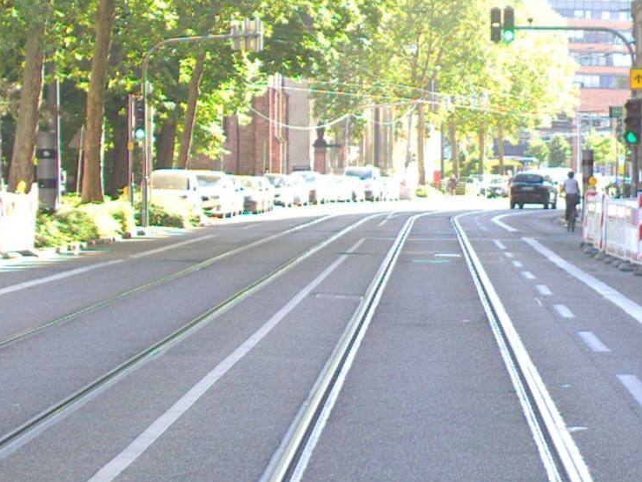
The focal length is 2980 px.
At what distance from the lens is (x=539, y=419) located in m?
18.5

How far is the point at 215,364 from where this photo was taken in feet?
76.5

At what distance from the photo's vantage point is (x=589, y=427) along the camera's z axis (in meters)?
18.0

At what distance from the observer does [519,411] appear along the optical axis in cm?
1926

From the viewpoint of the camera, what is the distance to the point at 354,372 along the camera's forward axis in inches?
899

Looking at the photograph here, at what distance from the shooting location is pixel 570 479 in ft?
49.2
